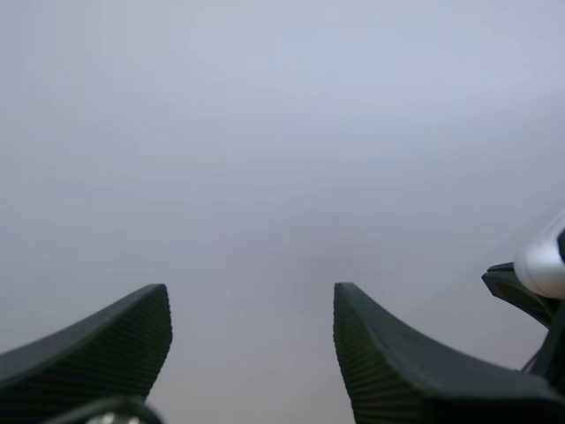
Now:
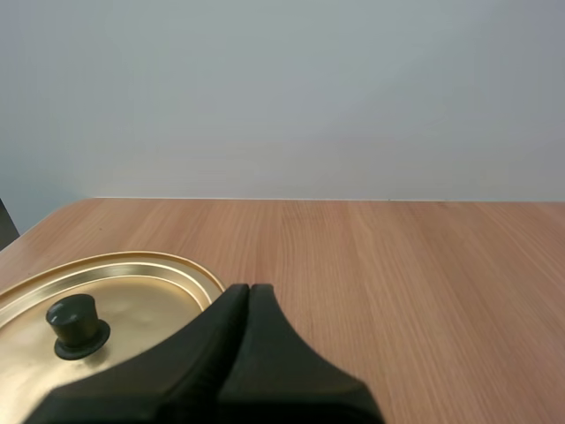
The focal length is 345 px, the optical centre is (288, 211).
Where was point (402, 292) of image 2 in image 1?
out of view
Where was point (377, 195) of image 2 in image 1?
out of view
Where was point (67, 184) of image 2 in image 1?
out of view
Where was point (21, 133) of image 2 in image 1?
out of view
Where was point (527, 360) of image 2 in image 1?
out of view
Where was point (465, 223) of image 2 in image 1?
out of view
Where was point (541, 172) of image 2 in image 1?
out of view
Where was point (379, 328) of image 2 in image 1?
out of view
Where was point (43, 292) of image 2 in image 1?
out of view
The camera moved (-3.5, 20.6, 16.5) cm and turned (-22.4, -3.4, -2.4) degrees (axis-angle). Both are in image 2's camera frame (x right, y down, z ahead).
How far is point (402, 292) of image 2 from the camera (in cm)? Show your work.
Match in image 1: out of view, so can't triangulate
Depth ≈ 33.0 cm
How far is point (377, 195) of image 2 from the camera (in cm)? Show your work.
Match in image 1: out of view, so can't triangulate
Depth ≈ 49.7 cm
